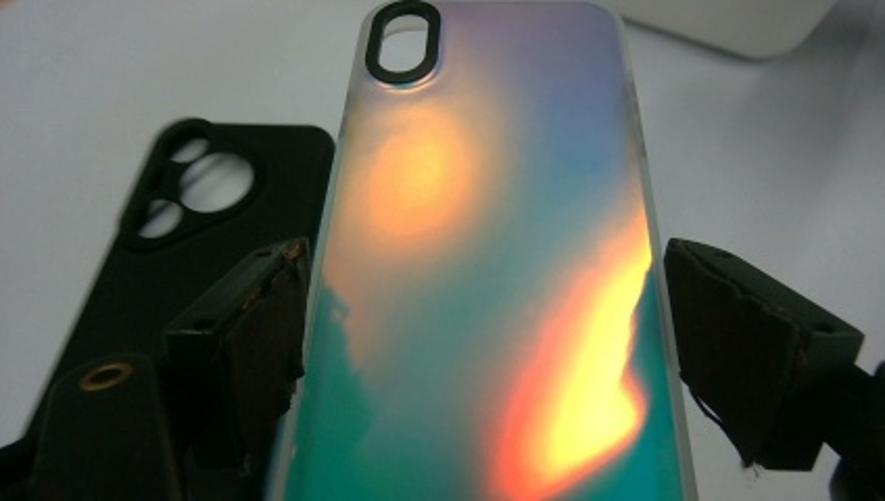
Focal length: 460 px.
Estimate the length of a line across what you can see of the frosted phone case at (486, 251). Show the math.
Physical size ≈ 6.4 cm
Endpoints: (319, 250), (651, 252)
Size in pixels = √((651 - 319)² + (252 - 250)²) = 332 px
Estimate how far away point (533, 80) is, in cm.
10.2
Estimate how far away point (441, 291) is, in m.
0.084
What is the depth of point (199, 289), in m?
0.158
